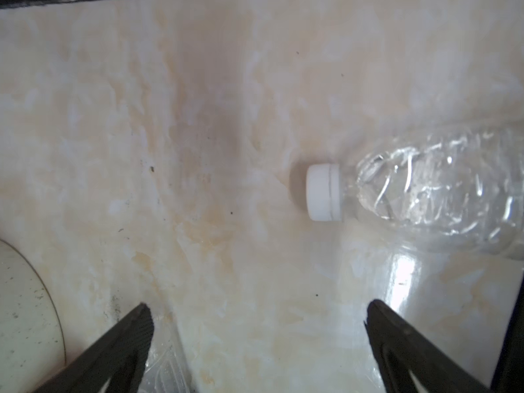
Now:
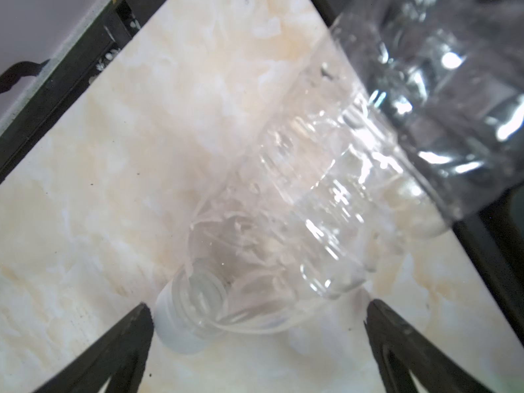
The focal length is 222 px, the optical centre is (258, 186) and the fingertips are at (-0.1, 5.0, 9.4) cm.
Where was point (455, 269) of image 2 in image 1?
[500, 299]
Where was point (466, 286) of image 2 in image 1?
[498, 312]
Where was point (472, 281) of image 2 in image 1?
[504, 312]
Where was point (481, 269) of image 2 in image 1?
[517, 308]
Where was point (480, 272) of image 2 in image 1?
[515, 310]
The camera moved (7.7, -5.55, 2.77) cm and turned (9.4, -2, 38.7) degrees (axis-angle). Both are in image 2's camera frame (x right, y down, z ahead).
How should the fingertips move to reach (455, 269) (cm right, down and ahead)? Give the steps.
In image 1: (500, 299)
Lens distortion: small
With the camera's turn undone = (500, 299) rotated by (-9.4, 2, -38.7) degrees = (558, 150)
Disparity in y = 150 - 269 = -119 px
Pixels from centre = 150 - 186 = -36 px
Depth = (focal length * move down - pixels from centre * move ahead) / disparity = (222 * (-5.55) - (-36) * 2.77) / (-119) = (-1232.1 - (-99.72)) / (-119) = -1132.38 / (-119) = 9.5 cm
Right of the camera: about 8.4 cm
Down from the camera: about 3.3 cm
From the fingertips = (right, down, depth) - fingertips = (8.4, 3.3, 9.5) - (-0.1, 5.0, 9.4) = (8.5, -1.7, 0.1) cm
Is that point where the fingertips would close? no
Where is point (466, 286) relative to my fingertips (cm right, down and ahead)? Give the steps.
In image 1: (498, 312)
Lens distortion: small
With the camera's turn undone = (498, 312) rotated by (-9.4, 2, -38.7) degrees = (568, 162)
Disparity in y = 162 - 286 = -124 px
Pixels from centre = 162 - 186 = -24 px
Depth = (focal length * move down - pixels from centre * move ahead) / disparity = (222 * (-5.55) - (-24) * 2.77) / (-124) = (-1232.1 - (-66.48)) / (-124) = -1165.62 / (-124) = 9.4 cm
Right of the camera: about 8.8 cm
Down from the camera: about 3.9 cm
From the fingertips = (right, down, depth) - fingertips = (8.8, 3.9, 9.4) - (-0.1, 5.0, 9.4) = (8.9, -1.1, 0.0) cm
Is that point where the fingertips would close? no
